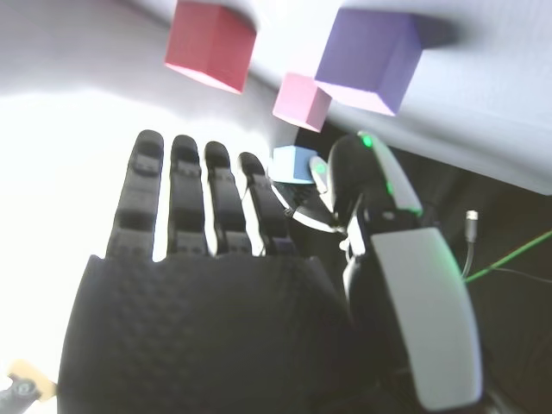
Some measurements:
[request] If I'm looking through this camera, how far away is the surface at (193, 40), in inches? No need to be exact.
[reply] 10
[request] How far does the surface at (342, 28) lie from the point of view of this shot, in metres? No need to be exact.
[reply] 0.17
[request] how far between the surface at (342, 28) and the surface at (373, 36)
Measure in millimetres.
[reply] 23
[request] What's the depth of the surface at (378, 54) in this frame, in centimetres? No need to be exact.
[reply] 16
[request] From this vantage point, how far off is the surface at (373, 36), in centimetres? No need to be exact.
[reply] 16
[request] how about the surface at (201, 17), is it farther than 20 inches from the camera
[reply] no
